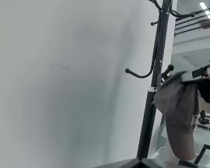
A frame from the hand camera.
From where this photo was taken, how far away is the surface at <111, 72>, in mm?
approx. 706 mm
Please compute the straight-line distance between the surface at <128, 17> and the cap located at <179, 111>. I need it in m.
approx. 0.717 m
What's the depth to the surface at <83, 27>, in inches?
approx. 24.9 in
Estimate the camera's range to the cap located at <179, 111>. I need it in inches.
approx. 10.3 in
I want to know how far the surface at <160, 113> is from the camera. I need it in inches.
approx. 34.4 in
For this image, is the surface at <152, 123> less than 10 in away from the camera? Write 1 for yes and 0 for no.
0
